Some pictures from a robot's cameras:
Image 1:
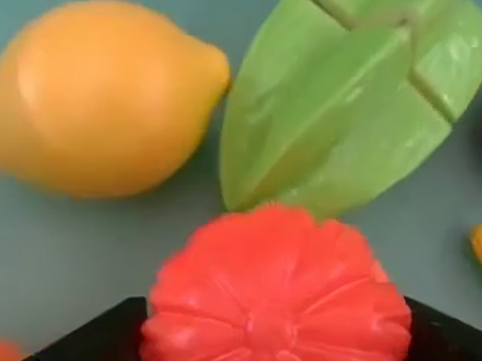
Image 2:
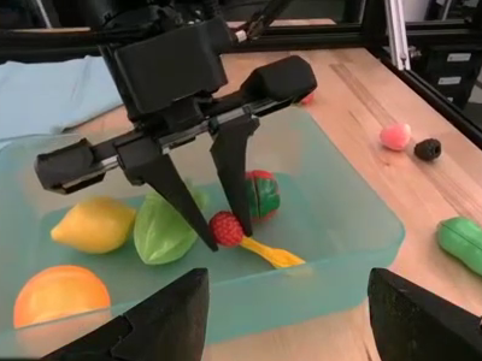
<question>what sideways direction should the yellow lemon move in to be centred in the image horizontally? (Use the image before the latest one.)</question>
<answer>right</answer>
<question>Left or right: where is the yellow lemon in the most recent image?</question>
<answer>left</answer>
